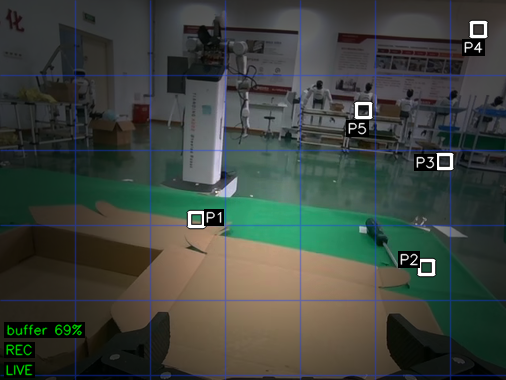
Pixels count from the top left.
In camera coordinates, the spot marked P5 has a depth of five hundred eighty-one centimetres.
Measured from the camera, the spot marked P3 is five hundred fifty-one centimetres away.
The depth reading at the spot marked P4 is five hundred forty-six centimetres.
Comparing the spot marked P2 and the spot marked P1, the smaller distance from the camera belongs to the spot marked P2.
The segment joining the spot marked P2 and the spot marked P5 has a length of five hundred seventy-eight centimetres.
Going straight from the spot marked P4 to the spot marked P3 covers two hundred forty-two centimetres.
